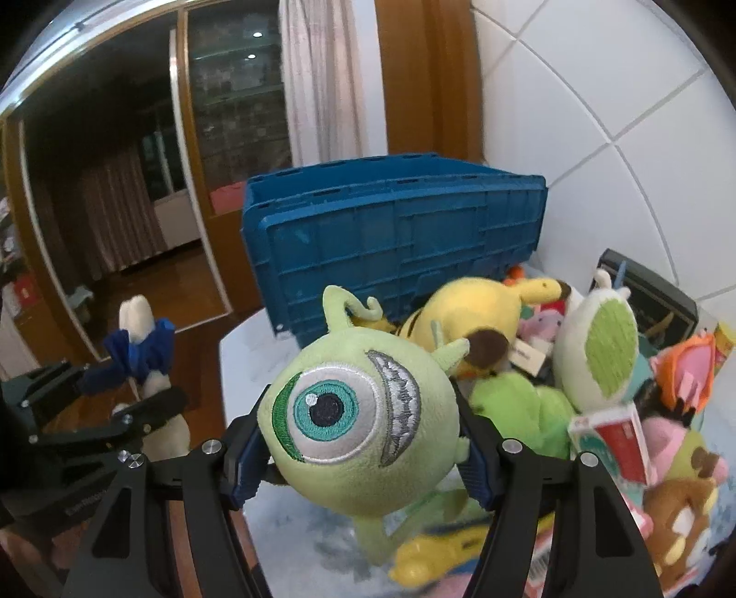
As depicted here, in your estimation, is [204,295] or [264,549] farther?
[204,295]

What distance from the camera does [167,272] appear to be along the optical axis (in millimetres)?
2979

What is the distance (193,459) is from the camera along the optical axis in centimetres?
6.6

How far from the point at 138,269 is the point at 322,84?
12.431 ft

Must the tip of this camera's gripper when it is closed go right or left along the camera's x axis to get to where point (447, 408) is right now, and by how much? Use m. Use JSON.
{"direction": "right", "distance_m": 0.025}

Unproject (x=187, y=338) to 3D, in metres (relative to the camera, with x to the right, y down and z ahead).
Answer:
(-1.312, 0.181, 1.844)

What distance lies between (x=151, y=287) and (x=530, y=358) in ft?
11.98

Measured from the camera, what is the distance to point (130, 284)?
286.4cm

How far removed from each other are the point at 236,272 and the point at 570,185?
1899 millimetres

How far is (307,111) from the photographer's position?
1.21 m

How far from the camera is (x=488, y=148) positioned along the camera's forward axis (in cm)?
75.9

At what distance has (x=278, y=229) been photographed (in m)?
0.33

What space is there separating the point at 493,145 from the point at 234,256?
1.63m

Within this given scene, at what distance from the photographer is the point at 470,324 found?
0.793ft

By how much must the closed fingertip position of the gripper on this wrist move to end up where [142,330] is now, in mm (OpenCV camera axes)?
(-140, -26, 11)

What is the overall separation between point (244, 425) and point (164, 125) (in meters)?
4.22

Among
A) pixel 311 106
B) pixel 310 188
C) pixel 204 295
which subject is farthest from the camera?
pixel 204 295

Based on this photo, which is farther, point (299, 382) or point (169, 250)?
point (169, 250)

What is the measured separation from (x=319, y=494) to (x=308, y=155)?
63.35 inches

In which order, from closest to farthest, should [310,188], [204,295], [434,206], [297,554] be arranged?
[297,554], [434,206], [310,188], [204,295]

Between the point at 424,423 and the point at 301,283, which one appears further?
the point at 301,283

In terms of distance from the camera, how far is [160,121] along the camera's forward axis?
7.548 feet

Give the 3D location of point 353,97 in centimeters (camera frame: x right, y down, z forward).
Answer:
(-5.5, -130.5, 134.2)

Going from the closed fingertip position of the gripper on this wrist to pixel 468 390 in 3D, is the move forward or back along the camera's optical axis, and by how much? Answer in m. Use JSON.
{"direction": "forward", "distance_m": 0.188}

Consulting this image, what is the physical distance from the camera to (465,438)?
8.3 cm

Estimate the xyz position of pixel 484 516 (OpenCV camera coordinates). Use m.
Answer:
(0.111, 0.183, 0.192)

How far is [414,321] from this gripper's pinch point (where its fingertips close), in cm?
30.1
